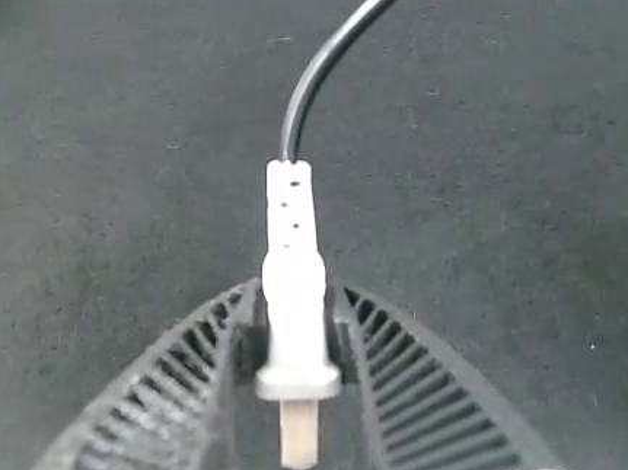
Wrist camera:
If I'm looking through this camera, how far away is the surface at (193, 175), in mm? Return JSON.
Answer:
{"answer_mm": 296}
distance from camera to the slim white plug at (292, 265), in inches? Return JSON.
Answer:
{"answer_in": 5.2}
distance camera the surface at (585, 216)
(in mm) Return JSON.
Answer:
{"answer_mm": 233}
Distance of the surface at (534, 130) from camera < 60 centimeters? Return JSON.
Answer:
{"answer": true}
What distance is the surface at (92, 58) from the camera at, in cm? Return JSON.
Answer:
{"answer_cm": 35.1}
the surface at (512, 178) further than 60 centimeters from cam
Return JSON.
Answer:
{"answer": false}
